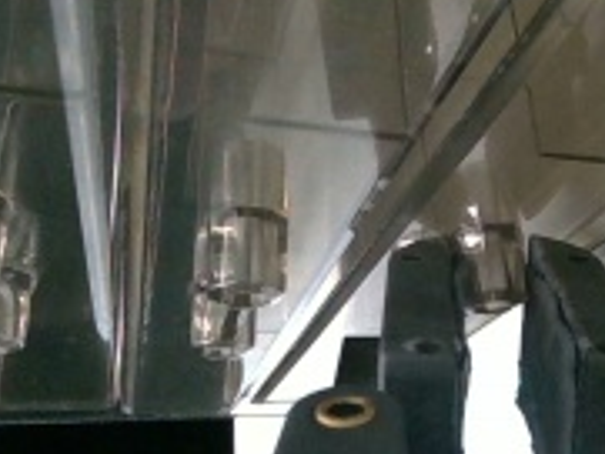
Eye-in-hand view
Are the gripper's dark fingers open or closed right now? Open, with a gap between them.
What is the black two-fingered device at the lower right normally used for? Gripping and holding objects.
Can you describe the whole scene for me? Two dark gripper fingers reach in from the lower right, near a small clear, shiny cylindrical piece. Behind them are glossy, see-through or reflective panels with straight edges, and more clear cylindrical shapes show up toward the left. The area below the fingers on the right is bright white, while the bottom left is black.
Depth reading at the spot at (71, 408), in metres? Round it. approx. 0.19 metres
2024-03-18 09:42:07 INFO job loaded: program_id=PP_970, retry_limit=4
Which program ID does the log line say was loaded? PP_970
